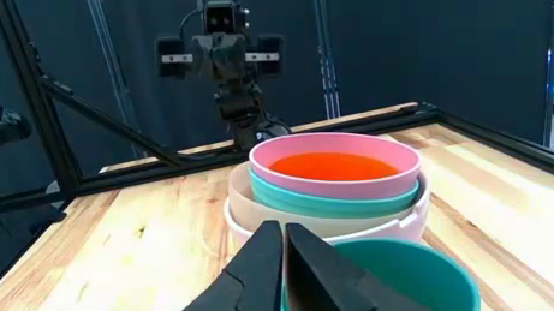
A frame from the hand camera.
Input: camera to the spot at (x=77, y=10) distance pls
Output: 138.8 centimeters
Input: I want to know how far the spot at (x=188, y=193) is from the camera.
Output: 66.4 centimeters
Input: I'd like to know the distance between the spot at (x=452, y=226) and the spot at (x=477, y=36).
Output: 135.3 centimeters
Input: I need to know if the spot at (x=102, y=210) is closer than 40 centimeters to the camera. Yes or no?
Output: no
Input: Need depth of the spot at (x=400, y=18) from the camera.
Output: 150.1 centimeters
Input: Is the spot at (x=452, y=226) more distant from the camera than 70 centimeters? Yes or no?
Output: no
